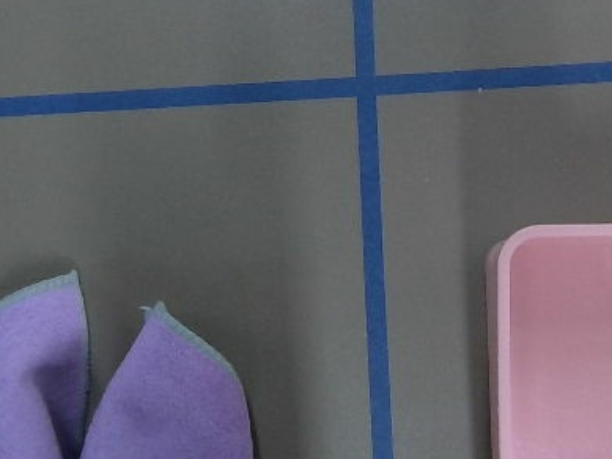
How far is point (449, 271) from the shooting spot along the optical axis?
1.173 feet

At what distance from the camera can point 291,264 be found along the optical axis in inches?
14.42

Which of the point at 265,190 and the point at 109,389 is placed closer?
the point at 109,389

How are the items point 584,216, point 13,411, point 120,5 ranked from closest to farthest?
point 13,411 → point 584,216 → point 120,5

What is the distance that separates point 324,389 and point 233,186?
0.111 metres

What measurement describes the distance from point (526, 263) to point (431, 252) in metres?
0.046

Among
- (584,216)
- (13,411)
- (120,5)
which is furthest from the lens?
(120,5)

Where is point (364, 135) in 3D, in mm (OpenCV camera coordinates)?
(29, -47, 360)

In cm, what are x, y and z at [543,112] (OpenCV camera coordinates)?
(11.7, -5.8, 35.0)

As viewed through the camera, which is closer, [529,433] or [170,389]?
[170,389]

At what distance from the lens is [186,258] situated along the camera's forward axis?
37.2cm

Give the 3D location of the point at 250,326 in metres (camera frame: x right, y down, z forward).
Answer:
(-0.027, 0.048, 0.370)

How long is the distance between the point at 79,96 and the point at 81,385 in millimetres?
146

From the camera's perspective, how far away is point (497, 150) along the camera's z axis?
1.158ft

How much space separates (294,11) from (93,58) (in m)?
0.106

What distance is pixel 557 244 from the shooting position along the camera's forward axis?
0.349m

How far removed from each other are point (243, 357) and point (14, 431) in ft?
0.349

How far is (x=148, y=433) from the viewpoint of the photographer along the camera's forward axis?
0.329 m

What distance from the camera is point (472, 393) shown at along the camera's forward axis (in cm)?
35.9

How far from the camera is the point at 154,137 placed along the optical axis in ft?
1.221

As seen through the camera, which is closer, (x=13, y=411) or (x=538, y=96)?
(x=13, y=411)

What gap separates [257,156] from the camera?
1.203 feet

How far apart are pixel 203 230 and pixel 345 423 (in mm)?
119
